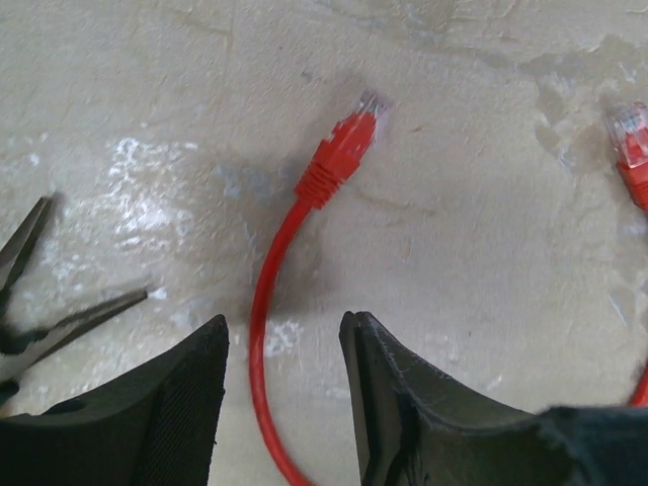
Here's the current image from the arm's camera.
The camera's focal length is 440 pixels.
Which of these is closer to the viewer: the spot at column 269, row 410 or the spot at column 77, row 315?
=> The spot at column 77, row 315
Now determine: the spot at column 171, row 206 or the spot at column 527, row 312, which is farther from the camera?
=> The spot at column 527, row 312
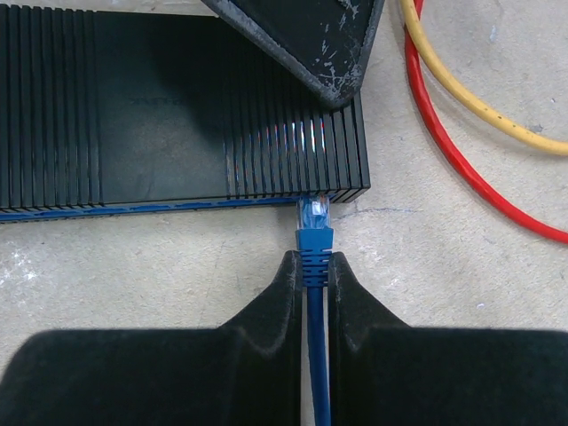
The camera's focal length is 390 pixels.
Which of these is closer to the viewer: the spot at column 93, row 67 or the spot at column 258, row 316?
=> The spot at column 258, row 316
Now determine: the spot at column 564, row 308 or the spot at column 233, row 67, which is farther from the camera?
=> The spot at column 564, row 308
